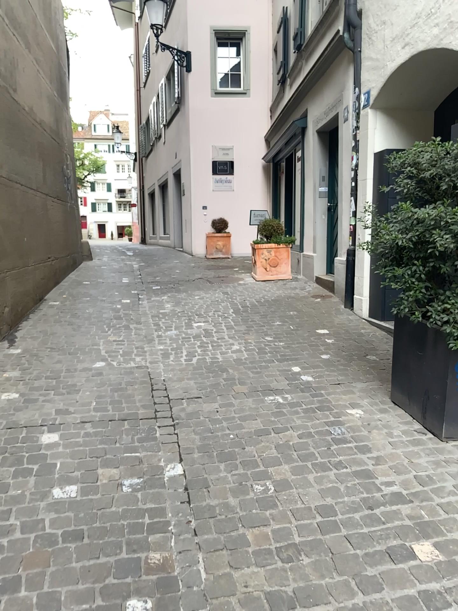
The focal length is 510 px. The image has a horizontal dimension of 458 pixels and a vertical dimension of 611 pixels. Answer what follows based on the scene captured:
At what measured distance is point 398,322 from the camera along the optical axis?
3.03 meters

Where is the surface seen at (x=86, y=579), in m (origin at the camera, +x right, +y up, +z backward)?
(-0.51, -1.01, -1.83)

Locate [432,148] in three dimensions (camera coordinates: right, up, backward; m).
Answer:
(1.08, 0.80, -2.70)

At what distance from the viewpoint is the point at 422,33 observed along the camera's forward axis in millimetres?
3910

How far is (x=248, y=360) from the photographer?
13.5 feet

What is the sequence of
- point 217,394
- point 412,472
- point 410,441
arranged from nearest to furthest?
point 412,472, point 410,441, point 217,394

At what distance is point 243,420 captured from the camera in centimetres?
307

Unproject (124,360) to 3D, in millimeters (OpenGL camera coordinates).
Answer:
(-843, -499, -4121)

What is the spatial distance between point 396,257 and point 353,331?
6.34ft

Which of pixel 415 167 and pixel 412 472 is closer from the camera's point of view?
pixel 412 472

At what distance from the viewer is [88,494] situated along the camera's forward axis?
2.32m

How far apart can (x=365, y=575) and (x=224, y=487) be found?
0.77 m

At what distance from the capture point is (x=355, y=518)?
2.15m

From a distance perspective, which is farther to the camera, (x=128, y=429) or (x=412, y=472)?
(x=128, y=429)

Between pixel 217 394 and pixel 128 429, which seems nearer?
pixel 128 429

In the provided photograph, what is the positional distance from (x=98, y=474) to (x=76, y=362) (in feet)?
5.55

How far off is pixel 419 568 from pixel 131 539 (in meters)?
1.11

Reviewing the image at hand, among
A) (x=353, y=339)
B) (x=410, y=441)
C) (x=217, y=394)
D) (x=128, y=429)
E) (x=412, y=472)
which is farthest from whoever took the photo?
(x=353, y=339)

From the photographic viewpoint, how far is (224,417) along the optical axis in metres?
3.12

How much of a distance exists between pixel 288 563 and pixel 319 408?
1355 mm

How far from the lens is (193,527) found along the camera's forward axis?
6.98ft

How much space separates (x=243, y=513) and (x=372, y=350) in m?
2.41

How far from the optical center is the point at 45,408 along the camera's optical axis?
10.4 ft
